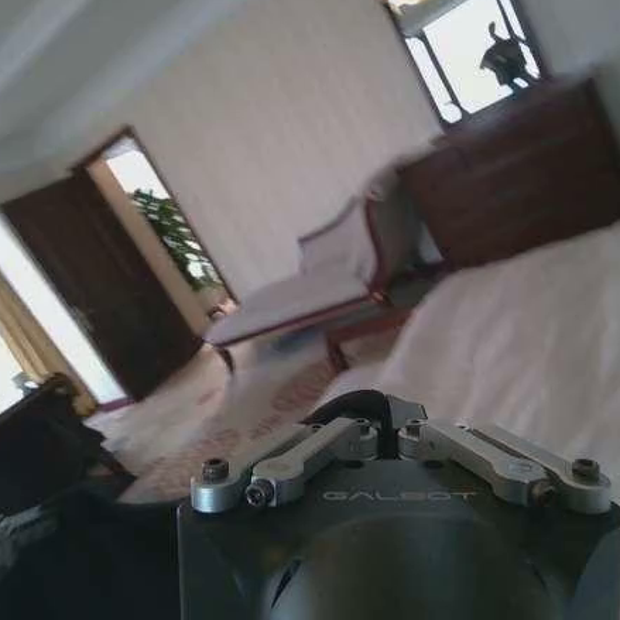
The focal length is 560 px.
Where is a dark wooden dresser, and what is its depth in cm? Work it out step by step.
Position in the image: (534, 174)
Opposite edges: (420, 216), (615, 139)
Apparent size = √((615 - 420)² + (216 - 139)²) = 210 px
Physical size ≈ 111.4 cm
Depth = focal length · physical size / apparent size = 560 · 111.4 / 210 = 297.1 cm
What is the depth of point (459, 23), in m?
3.176
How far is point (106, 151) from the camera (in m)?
4.646
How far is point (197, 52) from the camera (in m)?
3.913
